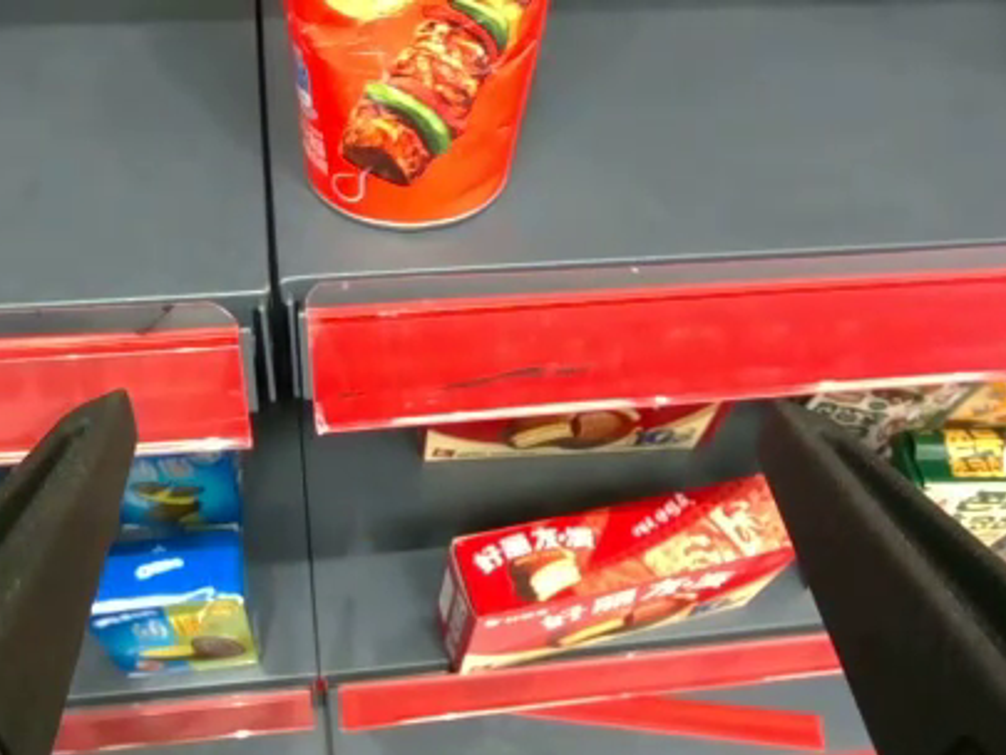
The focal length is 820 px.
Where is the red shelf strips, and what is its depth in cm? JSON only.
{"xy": [721, 336], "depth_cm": 25.9}
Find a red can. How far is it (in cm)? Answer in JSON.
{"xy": [411, 100], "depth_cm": 21.8}
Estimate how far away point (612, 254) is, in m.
0.25
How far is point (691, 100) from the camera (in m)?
0.29
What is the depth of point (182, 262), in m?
0.25
